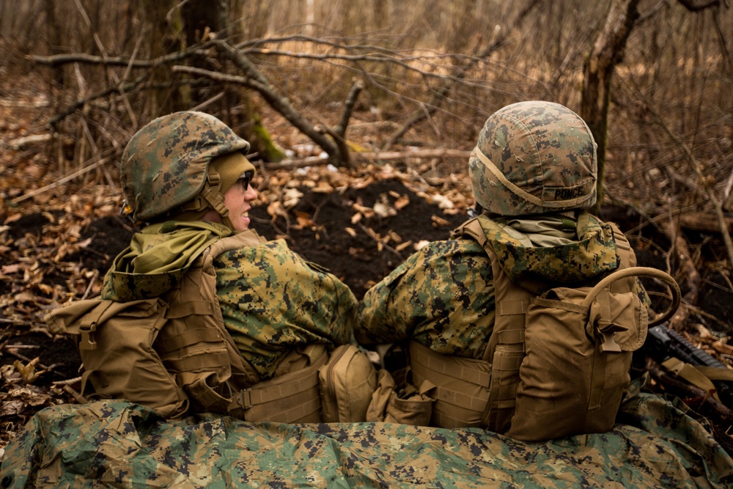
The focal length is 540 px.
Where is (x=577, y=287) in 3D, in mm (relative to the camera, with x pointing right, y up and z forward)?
(916, -187, 2336)

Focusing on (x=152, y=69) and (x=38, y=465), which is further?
(x=152, y=69)

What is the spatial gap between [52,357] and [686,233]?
4968mm

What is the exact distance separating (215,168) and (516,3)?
24.2 ft

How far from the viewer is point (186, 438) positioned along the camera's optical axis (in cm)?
229

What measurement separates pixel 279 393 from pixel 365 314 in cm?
59

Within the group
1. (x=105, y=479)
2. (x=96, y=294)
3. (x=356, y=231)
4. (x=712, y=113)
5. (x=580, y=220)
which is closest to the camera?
(x=105, y=479)

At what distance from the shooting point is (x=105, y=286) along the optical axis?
2.54m

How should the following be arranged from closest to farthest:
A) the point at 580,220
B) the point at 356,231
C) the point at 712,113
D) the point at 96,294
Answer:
1. the point at 580,220
2. the point at 96,294
3. the point at 356,231
4. the point at 712,113

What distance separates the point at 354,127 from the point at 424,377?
5.88 meters

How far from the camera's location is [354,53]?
28.7 ft

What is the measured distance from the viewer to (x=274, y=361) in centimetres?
264

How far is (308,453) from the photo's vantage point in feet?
7.70

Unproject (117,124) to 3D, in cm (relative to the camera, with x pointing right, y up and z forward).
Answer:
(-251, 121, 545)

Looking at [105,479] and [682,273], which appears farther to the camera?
[682,273]

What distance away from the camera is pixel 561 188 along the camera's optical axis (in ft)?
7.63

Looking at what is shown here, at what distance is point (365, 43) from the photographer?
22.2 feet

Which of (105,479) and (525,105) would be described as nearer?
(105,479)

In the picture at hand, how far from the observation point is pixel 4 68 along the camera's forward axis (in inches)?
302

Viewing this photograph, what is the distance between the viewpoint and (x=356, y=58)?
4.77m

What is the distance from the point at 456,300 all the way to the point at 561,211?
618mm

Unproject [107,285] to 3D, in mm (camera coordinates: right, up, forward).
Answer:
(-1210, -192, 2520)

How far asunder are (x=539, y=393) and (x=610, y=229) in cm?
80
